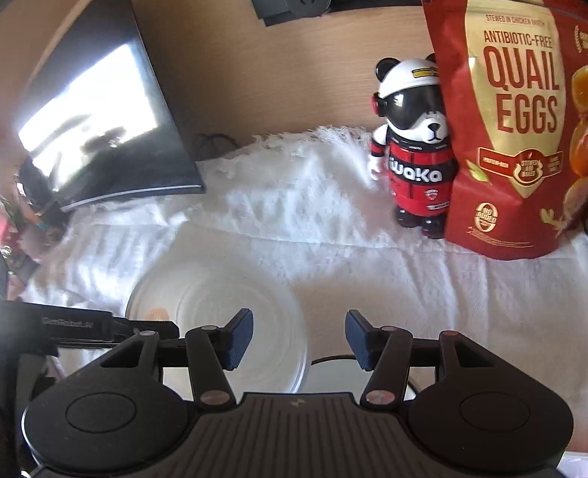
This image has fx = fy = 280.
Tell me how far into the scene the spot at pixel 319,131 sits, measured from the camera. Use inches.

17.0 inches

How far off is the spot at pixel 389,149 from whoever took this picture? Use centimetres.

32.9 centimetres

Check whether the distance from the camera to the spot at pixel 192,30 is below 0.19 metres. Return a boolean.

false

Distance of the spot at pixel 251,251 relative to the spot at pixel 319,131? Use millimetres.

221 millimetres

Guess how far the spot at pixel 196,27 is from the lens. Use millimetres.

351 millimetres

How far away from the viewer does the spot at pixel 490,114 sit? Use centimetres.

19.4 centimetres

